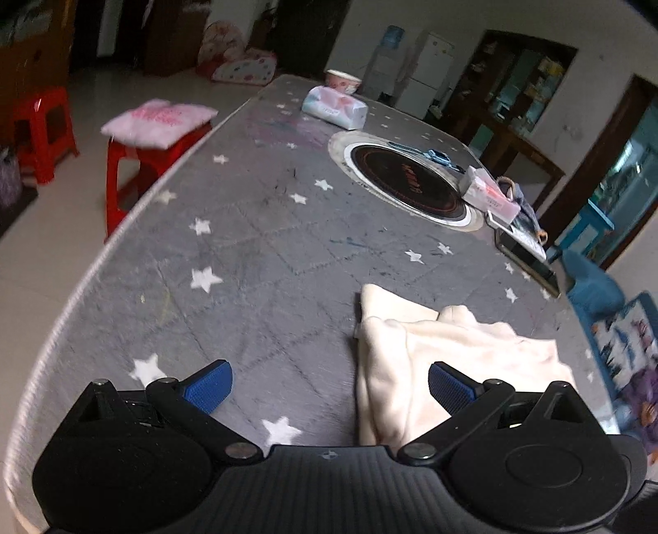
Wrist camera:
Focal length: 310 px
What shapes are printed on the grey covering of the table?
White stars
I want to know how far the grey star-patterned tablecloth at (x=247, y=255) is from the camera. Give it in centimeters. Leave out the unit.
26.0
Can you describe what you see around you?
I'm looking across a table with a grey cover, with a folded cream cloth close to my black gripper and a round black cooktop set further back. Tissue packs, a phone, scissors and a bowl sit towards the far side. Red stools stand on the pale floor to the left, and there is a blue chair on the right.
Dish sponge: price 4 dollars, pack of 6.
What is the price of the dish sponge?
4 dollars
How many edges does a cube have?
A cube has twelve edges.
